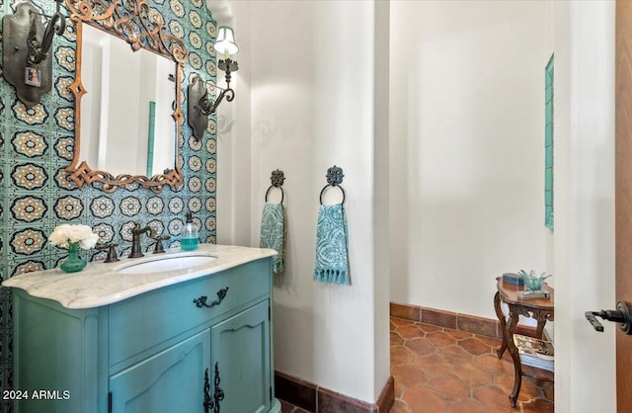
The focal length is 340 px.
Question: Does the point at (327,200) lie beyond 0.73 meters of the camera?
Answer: Yes.

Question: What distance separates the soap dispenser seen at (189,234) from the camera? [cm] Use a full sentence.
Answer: The distance between the lens and the soap dispenser seen at (189,234) is 162.7 centimeters.

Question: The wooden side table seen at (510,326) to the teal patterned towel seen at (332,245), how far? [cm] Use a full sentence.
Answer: The straight-line distance between the wooden side table seen at (510,326) and the teal patterned towel seen at (332,245) is 108.8 centimeters.

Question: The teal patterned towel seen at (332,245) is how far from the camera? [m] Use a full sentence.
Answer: Seen from the camera, the teal patterned towel seen at (332,245) lies at a depth of 1.641 meters.

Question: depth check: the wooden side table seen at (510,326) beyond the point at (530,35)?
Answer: No.

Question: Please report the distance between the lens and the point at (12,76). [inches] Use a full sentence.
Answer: Looking through the camera, the point at (12,76) is about 47.6 inches away.

